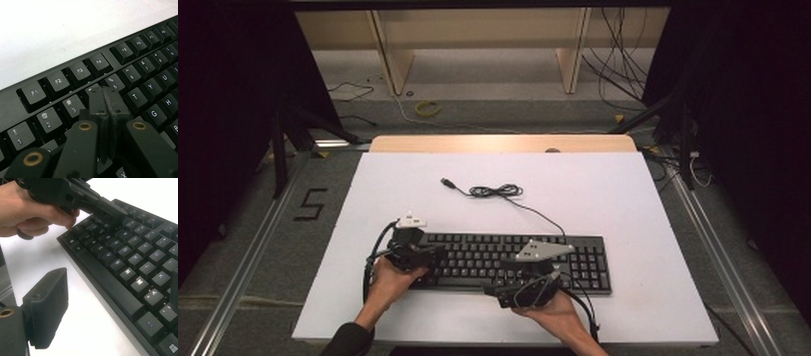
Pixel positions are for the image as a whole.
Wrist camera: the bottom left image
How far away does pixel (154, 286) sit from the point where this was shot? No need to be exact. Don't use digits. fifteen centimetres
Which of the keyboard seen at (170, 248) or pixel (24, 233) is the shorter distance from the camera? the keyboard seen at (170, 248)
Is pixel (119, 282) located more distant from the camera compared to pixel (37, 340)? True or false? true
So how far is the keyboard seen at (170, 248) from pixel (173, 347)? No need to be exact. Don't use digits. ten centimetres
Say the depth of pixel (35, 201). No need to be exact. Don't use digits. twenty-one centimetres
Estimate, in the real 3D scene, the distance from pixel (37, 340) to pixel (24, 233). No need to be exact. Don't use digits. twenty-one centimetres
